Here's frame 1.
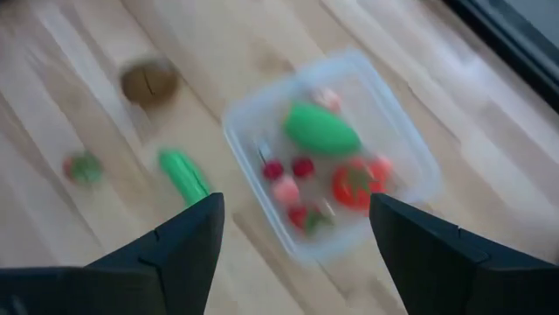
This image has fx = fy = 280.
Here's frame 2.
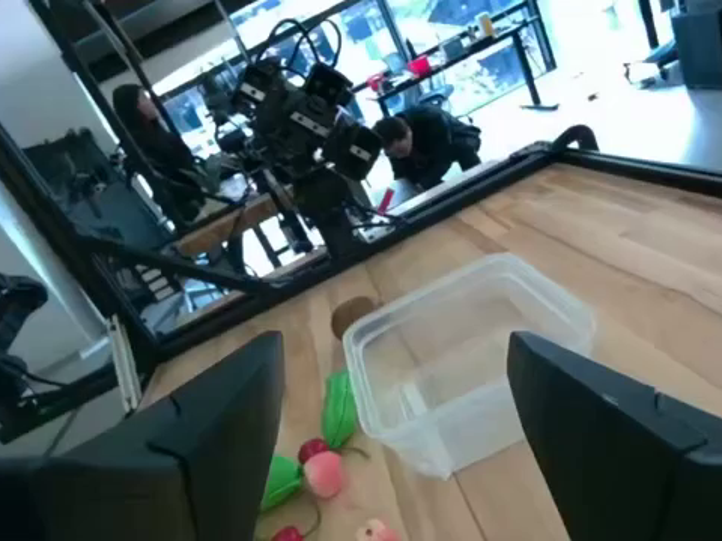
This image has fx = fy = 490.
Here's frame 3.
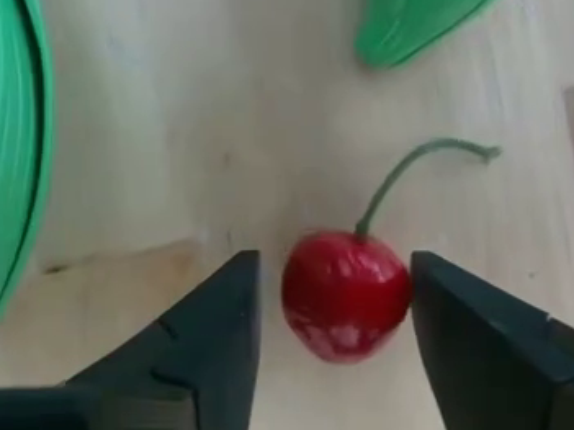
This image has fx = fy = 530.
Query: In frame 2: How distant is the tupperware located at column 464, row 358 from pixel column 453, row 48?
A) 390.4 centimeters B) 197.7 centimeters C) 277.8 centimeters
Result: A)
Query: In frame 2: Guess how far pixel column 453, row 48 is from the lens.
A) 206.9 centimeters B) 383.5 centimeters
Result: B)
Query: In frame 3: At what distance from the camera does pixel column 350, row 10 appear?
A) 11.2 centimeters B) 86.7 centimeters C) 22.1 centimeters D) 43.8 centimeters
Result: A)
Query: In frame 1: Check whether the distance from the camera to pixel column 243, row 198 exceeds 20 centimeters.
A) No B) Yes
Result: B)
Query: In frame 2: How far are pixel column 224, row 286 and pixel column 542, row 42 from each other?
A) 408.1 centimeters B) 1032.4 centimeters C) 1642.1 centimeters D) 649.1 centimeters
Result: A)
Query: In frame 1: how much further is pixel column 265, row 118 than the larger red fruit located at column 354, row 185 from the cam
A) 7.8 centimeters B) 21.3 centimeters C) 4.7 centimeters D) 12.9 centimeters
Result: C)
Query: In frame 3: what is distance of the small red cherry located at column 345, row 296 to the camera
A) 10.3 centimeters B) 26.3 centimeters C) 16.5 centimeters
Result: A)
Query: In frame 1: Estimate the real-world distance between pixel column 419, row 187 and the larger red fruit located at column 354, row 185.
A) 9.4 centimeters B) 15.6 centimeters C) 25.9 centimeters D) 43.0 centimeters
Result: A)
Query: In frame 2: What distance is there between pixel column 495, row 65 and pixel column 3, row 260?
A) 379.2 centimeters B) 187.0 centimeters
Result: A)
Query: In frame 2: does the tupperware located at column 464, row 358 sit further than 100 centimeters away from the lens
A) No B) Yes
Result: A)
